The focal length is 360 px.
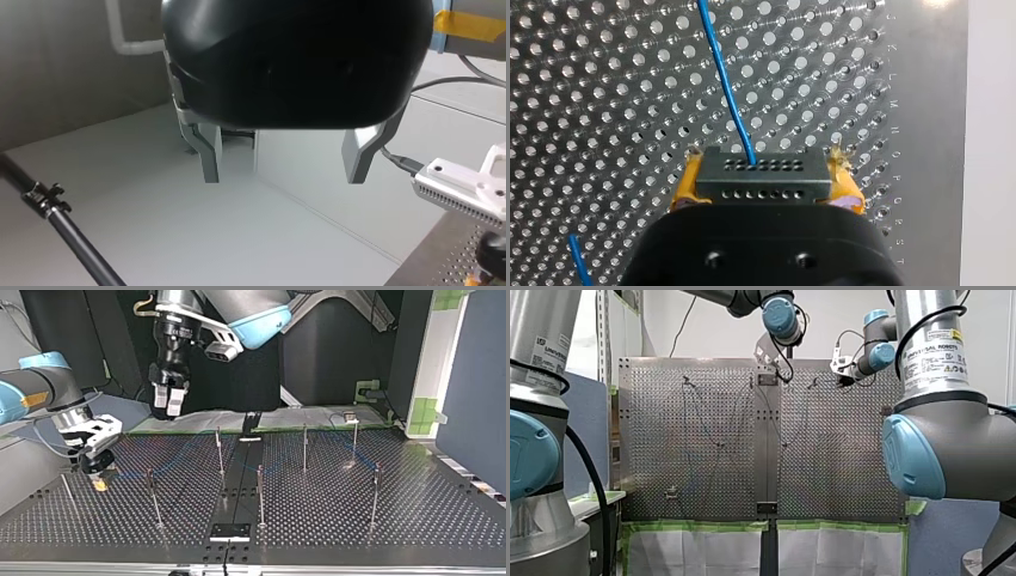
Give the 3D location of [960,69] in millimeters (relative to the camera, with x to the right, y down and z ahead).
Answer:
(139, -54, 251)

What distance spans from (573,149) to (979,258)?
1.191 feet

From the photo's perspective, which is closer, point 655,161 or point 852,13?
point 852,13

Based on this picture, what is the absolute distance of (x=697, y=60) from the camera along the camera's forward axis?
26.9cm

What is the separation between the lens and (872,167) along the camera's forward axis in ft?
0.932

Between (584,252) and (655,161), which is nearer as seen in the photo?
(655,161)

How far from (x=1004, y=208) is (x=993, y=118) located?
0.079 metres

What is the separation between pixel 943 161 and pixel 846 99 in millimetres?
90

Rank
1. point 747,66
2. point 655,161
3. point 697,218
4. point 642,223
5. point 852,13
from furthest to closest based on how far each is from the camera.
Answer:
point 642,223 → point 655,161 → point 747,66 → point 852,13 → point 697,218

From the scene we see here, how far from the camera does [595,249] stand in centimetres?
34.6

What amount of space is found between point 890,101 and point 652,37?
0.182 m

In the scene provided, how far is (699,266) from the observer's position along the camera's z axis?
71mm

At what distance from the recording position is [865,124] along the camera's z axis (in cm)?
27.2

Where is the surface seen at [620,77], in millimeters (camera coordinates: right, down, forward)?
(-110, -54, 280)

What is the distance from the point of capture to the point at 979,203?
291mm

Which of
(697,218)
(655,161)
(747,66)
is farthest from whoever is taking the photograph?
(655,161)

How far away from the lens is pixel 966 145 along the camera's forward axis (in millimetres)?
275

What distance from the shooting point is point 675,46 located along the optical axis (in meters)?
0.267

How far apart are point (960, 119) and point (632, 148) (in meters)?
0.261

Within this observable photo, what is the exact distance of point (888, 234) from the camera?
0.998ft

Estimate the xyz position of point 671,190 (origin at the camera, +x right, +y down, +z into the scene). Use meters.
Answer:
(-0.079, 0.037, 0.312)

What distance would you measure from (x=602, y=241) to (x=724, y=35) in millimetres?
226

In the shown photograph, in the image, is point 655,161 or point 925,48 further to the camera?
point 655,161
